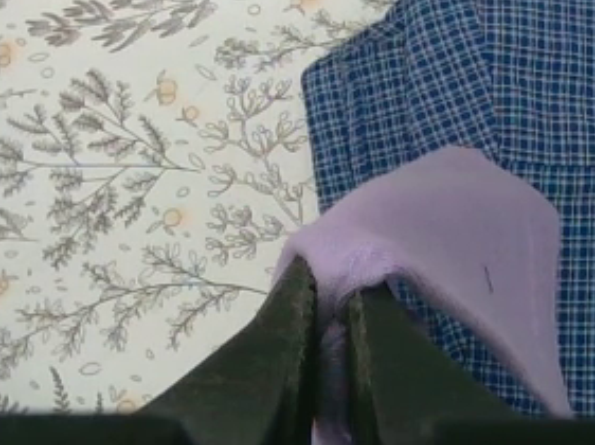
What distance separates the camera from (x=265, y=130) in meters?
0.417

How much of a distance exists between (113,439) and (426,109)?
344mm

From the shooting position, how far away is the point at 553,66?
361mm

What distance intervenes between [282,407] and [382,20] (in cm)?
33.4

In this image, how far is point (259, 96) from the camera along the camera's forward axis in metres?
0.422

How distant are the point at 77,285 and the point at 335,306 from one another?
0.319 meters

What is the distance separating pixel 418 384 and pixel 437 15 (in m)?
0.303

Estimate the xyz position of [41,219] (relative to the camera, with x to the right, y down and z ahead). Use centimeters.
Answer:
(-13.0, -0.2, 43.3)

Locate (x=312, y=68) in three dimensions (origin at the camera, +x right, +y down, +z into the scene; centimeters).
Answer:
(0.8, -7.7, 41.4)

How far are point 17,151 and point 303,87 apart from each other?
0.156 m

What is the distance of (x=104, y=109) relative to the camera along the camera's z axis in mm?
438

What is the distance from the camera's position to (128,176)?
428 millimetres

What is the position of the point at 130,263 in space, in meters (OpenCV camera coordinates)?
(-0.082, 0.020, 0.418)

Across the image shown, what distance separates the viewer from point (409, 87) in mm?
372

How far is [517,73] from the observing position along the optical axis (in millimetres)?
360

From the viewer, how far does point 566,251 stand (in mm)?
351

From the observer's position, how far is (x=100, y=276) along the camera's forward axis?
42.0cm
